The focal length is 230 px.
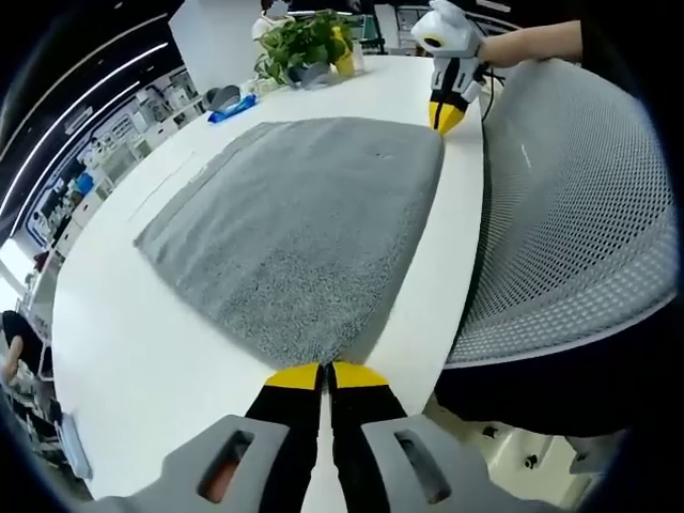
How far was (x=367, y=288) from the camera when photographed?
0.509ft

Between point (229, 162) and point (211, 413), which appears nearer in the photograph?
point (211, 413)

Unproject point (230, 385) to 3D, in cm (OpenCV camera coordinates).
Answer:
(-7.3, 8.8, 13.0)

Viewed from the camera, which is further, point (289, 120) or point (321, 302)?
point (289, 120)

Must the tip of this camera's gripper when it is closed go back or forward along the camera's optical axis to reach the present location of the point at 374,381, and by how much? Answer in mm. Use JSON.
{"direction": "back", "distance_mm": 39}

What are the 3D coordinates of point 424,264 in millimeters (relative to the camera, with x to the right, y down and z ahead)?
(68, 4, 158)

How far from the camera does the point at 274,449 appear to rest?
0.142 ft

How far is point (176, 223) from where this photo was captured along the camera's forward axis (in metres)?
0.254

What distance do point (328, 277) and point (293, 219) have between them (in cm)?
7.2

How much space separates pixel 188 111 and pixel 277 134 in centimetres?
311.6

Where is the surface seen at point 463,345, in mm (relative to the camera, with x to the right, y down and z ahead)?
(81, 54, 117)

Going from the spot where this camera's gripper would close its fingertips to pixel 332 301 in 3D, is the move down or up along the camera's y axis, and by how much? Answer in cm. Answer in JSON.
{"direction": "up", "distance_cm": 2.2}

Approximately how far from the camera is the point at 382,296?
150 mm

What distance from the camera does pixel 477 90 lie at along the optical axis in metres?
0.182

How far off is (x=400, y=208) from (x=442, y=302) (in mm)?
92

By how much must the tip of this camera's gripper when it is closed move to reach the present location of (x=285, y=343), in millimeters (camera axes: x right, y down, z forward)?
(-29, 6, 17)

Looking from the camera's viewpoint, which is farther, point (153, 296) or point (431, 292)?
point (153, 296)

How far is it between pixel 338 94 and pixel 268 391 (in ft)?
1.975

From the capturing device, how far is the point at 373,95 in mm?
412

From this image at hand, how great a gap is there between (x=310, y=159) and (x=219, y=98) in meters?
0.550

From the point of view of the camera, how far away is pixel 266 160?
28.3 cm

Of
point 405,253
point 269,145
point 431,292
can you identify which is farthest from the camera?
point 269,145

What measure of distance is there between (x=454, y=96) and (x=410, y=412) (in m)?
0.337

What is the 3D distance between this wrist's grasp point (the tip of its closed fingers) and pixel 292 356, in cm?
2.9

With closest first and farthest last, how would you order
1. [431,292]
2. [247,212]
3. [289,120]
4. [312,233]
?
[431,292], [312,233], [247,212], [289,120]

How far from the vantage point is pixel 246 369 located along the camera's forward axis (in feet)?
0.445

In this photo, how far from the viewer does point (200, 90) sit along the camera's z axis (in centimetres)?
235.1
